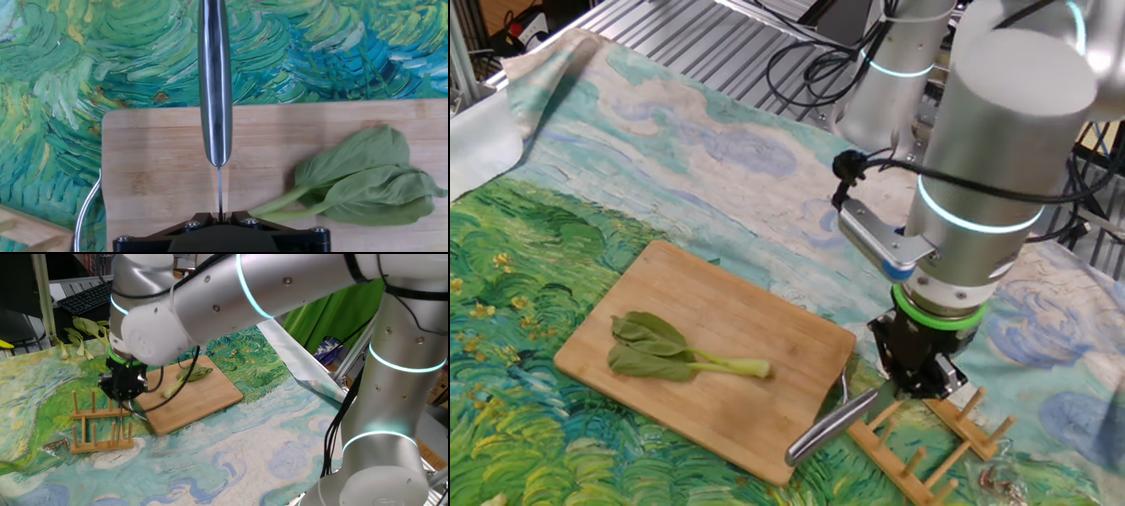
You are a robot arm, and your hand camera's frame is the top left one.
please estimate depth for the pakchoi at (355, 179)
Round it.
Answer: approx. 27 cm
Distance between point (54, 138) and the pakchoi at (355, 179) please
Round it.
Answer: approx. 26 cm
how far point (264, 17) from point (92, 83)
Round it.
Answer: approx. 17 cm
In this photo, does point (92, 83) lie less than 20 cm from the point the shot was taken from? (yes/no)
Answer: no
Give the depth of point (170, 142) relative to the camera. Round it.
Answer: approx. 29 cm
